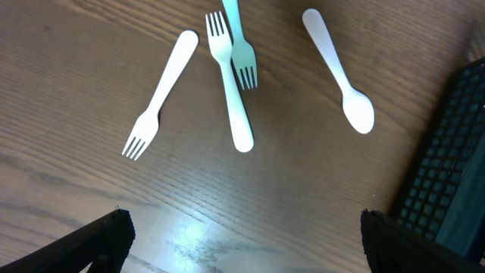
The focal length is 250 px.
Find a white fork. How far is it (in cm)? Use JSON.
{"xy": [144, 132], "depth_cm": 28.4}
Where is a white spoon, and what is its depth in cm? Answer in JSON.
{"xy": [358, 107], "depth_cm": 28.6}
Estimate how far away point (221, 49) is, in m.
0.285
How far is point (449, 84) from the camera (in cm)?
29.3
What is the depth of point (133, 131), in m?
0.285
